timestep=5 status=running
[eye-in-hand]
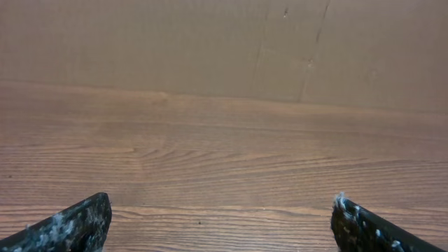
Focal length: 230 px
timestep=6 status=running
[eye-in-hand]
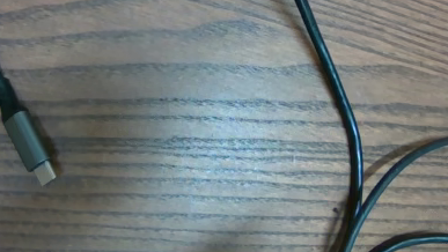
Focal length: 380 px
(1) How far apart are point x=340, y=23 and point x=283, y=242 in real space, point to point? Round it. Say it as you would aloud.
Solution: Eleven centimetres
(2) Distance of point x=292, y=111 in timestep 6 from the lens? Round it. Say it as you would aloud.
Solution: Seventeen centimetres
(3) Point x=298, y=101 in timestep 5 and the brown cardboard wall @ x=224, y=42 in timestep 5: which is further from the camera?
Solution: Point x=298, y=101 in timestep 5
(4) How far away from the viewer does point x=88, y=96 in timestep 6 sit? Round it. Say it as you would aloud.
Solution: Sixteen centimetres
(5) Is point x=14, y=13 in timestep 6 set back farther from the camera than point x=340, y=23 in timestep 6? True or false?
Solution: False
